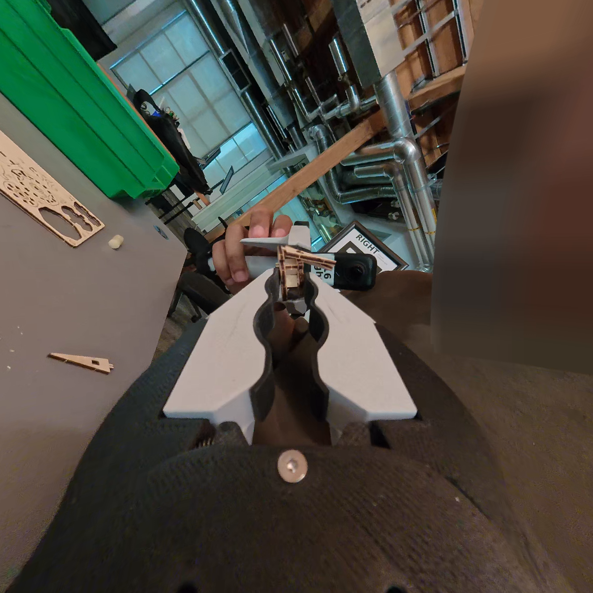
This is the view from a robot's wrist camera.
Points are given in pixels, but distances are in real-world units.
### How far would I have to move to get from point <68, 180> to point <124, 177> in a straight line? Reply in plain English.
The 3D distance between point <68, 180> and point <124, 177> comes to 7.4 centimeters.

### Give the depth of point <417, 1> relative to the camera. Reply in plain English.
Point <417, 1> has a depth from the camera of 226.6 centimeters.

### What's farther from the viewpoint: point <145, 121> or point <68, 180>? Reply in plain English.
Depth comparison of point <145, 121> and point <68, 180>: the farther is point <145, 121>.

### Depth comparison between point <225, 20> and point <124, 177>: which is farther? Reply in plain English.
From the camera's viewpoint, the farther of point <225, 20> and point <124, 177> is point <225, 20>.

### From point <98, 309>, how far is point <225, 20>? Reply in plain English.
Straight-line distance, point <98, 309> to point <225, 20>: 586.4 centimeters.

